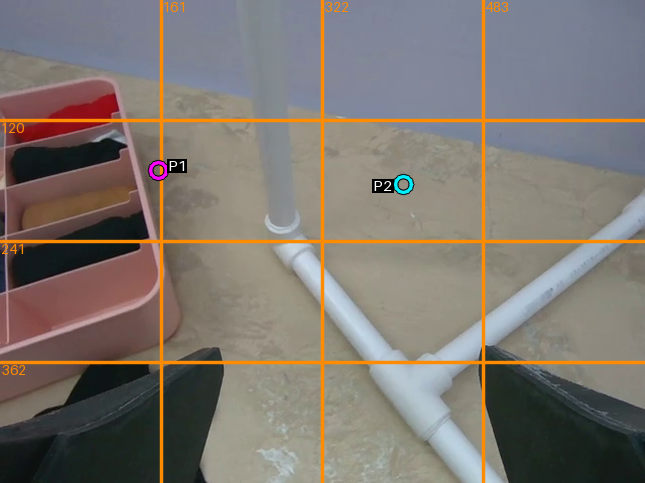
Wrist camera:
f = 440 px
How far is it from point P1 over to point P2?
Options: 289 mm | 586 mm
289 mm
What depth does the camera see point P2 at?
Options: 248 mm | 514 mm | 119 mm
514 mm
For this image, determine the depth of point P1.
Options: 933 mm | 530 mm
530 mm
